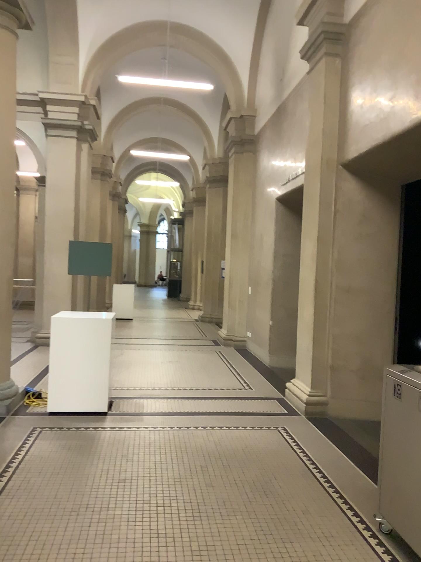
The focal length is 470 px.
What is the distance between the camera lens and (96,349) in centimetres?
483

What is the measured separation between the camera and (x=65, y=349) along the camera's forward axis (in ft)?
15.8

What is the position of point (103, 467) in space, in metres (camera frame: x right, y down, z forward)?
(-0.80, 1.45, 3.53)

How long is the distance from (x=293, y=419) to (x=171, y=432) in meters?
1.33

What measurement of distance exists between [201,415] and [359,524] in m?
2.24

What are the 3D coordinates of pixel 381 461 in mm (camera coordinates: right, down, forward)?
(1035, 1119, 2816)

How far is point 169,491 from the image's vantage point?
3.20 m

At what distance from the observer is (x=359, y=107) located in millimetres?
4641

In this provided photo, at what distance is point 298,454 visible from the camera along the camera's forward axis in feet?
12.9

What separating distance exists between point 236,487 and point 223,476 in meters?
0.19

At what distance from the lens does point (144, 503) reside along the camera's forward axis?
3043mm

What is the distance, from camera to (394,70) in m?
3.95

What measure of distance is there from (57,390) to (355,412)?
3.14 metres

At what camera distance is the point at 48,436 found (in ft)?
13.5

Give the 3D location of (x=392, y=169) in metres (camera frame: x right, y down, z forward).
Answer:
(1.77, -1.03, 4.54)

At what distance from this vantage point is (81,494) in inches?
123
